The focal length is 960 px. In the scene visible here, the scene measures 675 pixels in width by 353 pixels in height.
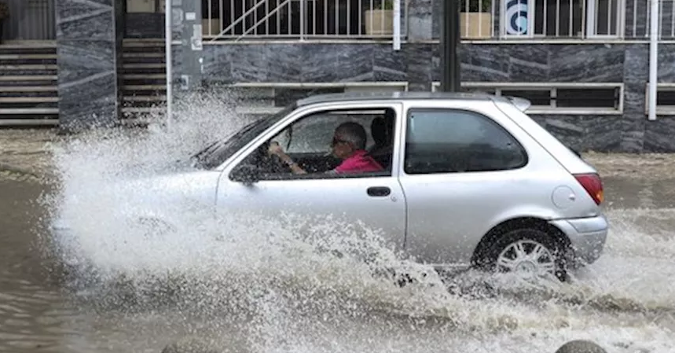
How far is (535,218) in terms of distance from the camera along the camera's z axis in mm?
6690

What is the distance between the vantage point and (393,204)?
6.60 m

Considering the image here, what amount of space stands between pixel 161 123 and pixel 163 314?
800cm

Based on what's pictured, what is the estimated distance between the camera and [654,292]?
6.89m

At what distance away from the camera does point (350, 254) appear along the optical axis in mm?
6594

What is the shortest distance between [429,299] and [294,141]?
1.60 metres

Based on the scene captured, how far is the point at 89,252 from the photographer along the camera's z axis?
280 inches

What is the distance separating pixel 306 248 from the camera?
6574 mm

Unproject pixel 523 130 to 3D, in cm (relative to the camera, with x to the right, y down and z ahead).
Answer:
(134, -33, 685)

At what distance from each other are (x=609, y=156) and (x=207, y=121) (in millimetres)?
6443

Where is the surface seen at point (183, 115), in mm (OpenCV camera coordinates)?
(-1724, -679, 10831)

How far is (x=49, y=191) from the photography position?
37.6 feet

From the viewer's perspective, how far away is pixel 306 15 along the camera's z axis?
1619 cm

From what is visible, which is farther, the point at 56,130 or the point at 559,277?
the point at 56,130

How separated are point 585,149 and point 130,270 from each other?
951cm

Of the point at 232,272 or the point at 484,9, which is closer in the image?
the point at 232,272

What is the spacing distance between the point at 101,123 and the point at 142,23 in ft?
10.3

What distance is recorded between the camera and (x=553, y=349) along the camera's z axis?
5.68 metres

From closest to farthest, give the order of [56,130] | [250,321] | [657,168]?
1. [250,321]
2. [657,168]
3. [56,130]

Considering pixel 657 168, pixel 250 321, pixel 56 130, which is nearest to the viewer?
pixel 250 321

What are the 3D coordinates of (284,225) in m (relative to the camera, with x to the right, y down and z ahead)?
(-0.36, 0.33, 6.58)

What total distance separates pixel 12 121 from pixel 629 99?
992 centimetres
